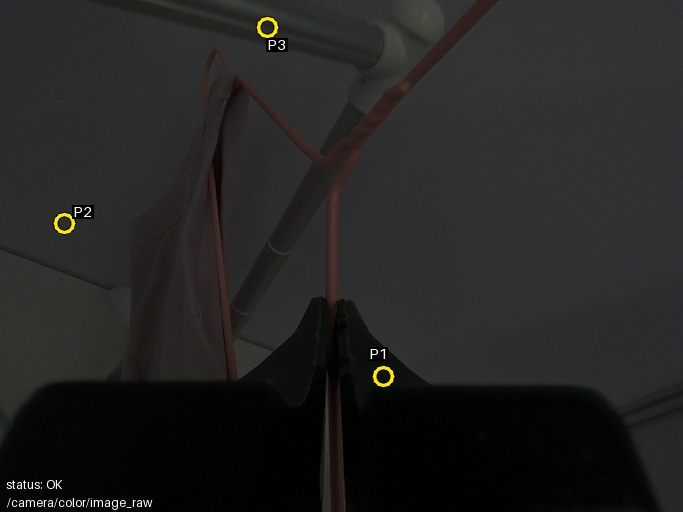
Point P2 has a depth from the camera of 21 in.
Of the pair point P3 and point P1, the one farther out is point P3.
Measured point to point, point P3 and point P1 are 6 in apart.
